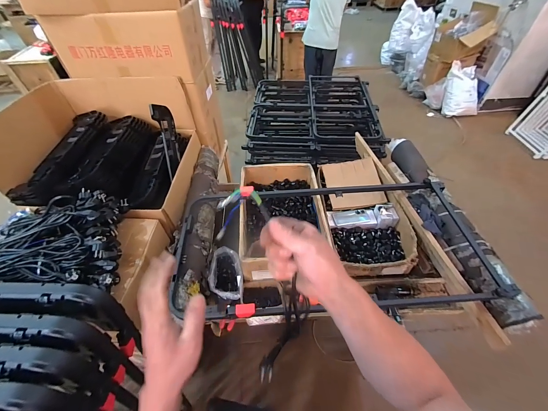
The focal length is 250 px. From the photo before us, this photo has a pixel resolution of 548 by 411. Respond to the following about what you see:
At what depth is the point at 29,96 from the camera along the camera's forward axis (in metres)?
0.968

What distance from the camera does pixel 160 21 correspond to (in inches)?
36.68

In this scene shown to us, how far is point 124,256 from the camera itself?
2.657 ft

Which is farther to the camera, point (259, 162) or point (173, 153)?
point (259, 162)

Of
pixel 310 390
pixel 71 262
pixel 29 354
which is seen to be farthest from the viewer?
pixel 310 390

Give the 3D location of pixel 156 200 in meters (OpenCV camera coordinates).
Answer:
(-0.463, -0.020, 0.976)

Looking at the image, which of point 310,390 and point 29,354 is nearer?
point 29,354

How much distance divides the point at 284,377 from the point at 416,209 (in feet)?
3.660

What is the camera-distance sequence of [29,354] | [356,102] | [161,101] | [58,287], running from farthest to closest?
[356,102] > [161,101] > [58,287] > [29,354]

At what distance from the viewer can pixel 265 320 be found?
891 mm

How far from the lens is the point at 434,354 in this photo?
154.7 cm

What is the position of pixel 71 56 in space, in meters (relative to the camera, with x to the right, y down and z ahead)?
(-0.818, -0.603, 1.001)

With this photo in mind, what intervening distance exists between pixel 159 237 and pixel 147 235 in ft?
0.174

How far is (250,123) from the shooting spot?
6.833ft

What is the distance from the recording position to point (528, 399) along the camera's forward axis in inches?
46.10

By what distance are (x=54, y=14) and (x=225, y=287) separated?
47.32 inches

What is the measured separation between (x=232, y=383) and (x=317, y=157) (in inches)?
60.67

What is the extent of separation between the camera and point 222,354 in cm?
139.6

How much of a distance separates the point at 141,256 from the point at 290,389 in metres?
1.103

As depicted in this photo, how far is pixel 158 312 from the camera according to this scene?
1.115 ft

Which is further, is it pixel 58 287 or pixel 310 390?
pixel 310 390

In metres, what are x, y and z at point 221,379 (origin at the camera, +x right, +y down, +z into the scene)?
(-0.286, 0.955, 1.355)

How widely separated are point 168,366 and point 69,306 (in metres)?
0.449
